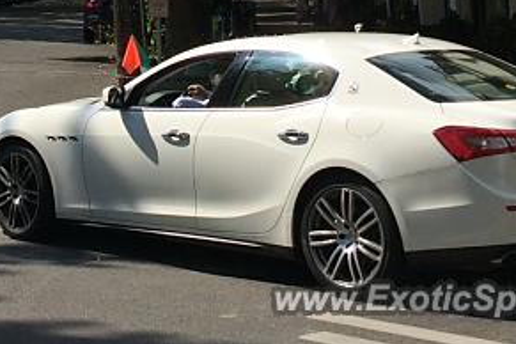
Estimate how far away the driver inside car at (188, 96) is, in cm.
763.3
